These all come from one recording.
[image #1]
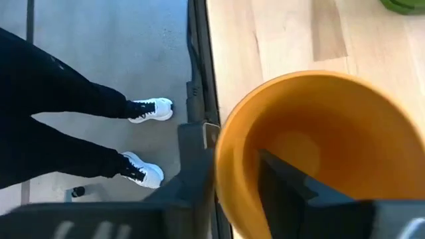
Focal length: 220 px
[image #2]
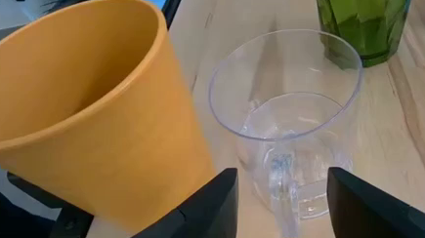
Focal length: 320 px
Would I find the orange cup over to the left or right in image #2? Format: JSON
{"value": "left"}
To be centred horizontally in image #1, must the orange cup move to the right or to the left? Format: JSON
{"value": "left"}
